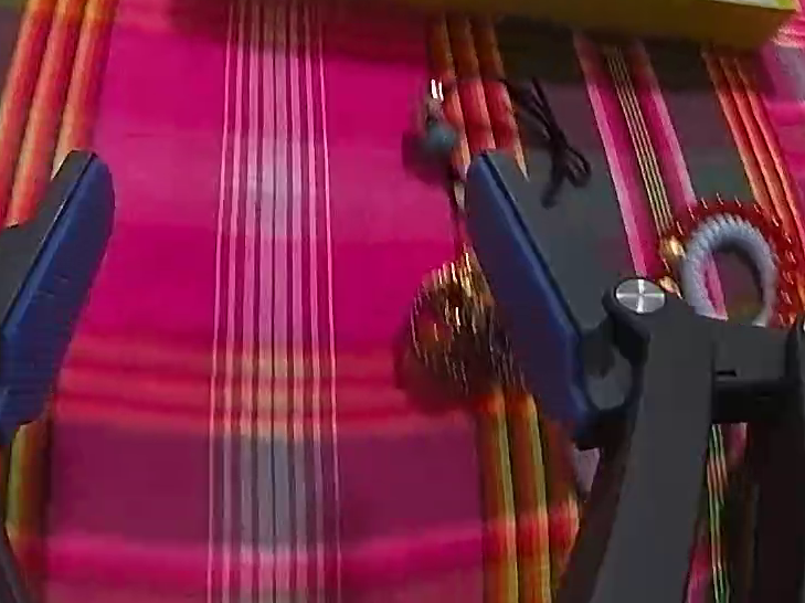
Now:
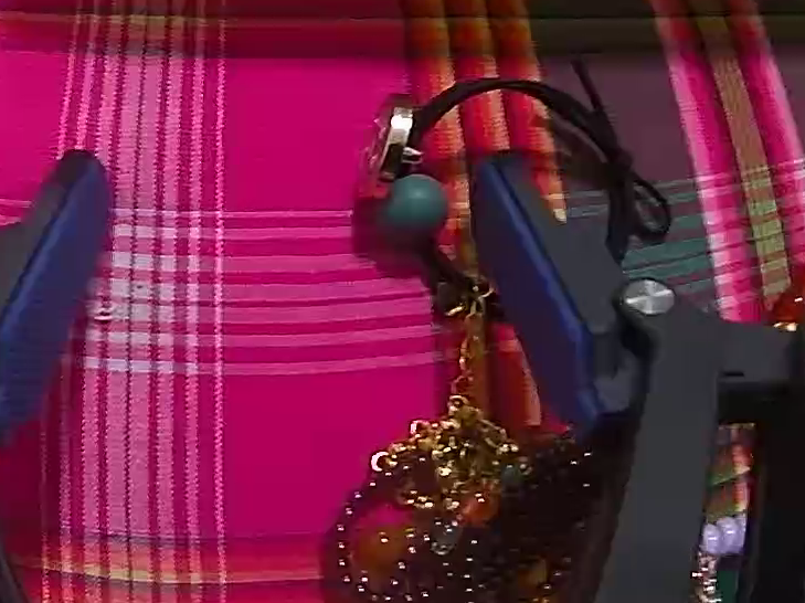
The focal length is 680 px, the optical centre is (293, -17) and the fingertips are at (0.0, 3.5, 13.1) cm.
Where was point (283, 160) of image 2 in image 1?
[361, 123]
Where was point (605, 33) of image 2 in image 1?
[549, 66]
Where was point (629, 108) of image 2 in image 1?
[564, 110]
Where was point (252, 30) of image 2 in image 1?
[339, 44]
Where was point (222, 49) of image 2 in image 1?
[321, 54]
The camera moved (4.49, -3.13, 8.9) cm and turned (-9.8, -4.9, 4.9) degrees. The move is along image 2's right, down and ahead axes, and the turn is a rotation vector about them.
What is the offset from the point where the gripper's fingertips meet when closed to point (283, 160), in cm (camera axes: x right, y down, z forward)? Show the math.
Match in image 1: (361, 123)
Lens distortion: small
Without the rotation = (361, 123) rotated by (9.8, 4.9, -4.9) degrees = (425, -3)
Disparity in y = -3 - 160 = -163 px
Pixels from centre = -3 - (-17) = 14 px
Depth = (focal length * move down - pixels from centre * move ahead) / disparity = (680 * (-3.13) - 14 * 8.9) / (-163) = (-2128.4 - 124.6) / (-163) = -2253 / (-163) = 13.8 cm
Right of the camera = (x - centre x) * depth / focal length = (283 - 293) * 13.8 / 680 = -0.2 cm
Down from the camera = (y - centre y) * depth / focal length = (160 - (-17)) * 13.8 / 680 = 3.6 cm
Offset = (right, down, depth) - fingertips = (-0.2, 3.6, 13.8) - (0.0, 3.5, 13.1) = (-0.2, 0.1, 0.7) cm
If I closed now, would that point be between the fingertips? maybe
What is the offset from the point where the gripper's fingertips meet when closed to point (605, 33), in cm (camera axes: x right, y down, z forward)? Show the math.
Match in image 1: (549, 66)
Lens distortion: large, but it mostly cancels out here
Without the rotation = (549, 66) rotated by (9.8, 4.9, -4.9) degrees = (618, -75)
Disparity in y = -75 - 33 = -108 px
Pixels from centre = -75 - (-17) = -58 px
Depth = (focal length * move down - pixels from centre * move ahead) / disparity = (680 * (-3.13) - (-58) * 8.9) / (-108) = (-2128.4 - (-516.2)) / (-108) = -1612.2 / (-108) = 14.9 cm
Right of the camera: about 7.4 cm
Down from the camera: about 1.2 cm
Offset = (right, down, depth) - fingertips = (7.4, 1.2, 14.9) - (0.0, 3.5, 13.1) = (7.4, -2.3, 1.8) cm
If I closed now, would that point be between the fingertips? no
